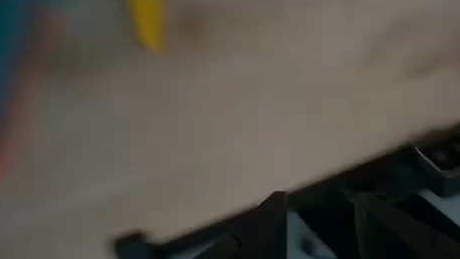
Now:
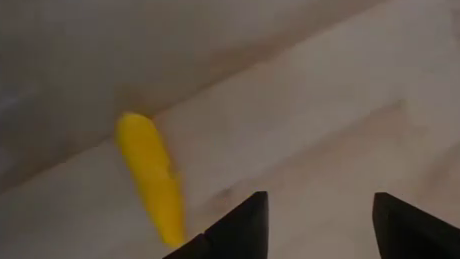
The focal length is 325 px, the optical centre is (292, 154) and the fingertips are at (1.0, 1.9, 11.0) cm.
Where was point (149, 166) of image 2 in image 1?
out of view
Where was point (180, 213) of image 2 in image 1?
[161, 22]
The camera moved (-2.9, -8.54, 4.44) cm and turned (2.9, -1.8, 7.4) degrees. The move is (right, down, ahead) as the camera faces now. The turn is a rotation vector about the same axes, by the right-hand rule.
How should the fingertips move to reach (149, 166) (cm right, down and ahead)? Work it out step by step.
Same point in image 1: out of view, so can't triangulate
Depth ≈ 13.0 cm
Right of the camera = (x - centre x) × depth / focal length = (149 - 292) × 13.0 / 325 = -5.7 cm
Down from the camera = (y - centre y) × depth / focal length = (166 - 154) × 13.0 / 325 = 0.5 cm
Offset = (right, down, depth) - fingertips = (-5.7, 0.5, 13.0) - (1.0, 1.9, 11.0) = (-6.7, -1.4, 2.0) cm
Between the fingers? no
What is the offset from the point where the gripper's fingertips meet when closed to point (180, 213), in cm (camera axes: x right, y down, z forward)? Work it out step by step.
Same point in image 1: (161, 22)
Lens distortion: small
With the camera's turn undone = (161, 22) rotated by (-2.9, 1.8, -7.4) degrees = (161, 59)
Disparity in y = 59 - 213 = -154 px
Pixels from centre = 59 - 154 = -95 px
Depth = (focal length × move down - pixels from centre × move ahead) / disparity = (325 × (-8.54) - (-95) × 4.44) / (-154) = (-2775.5 - (-421.8)) / (-154) = -2353.7 / (-154) = 15.3 cm
Right of the camera = (x - centre x) × depth / focal length = (180 - 292) × 15.3 / 325 = -5.3 cm
Down from the camera = (y - centre y) × depth / focal length = (213 - 154) × 15.3 / 325 = 2.8 cm
Offset = (right, down, depth) - fingertips = (-5.3, 2.8, 15.3) - (1.0, 1.9, 11.0) = (-6.3, 0.9, 4.3) cm
Between the fingers? no
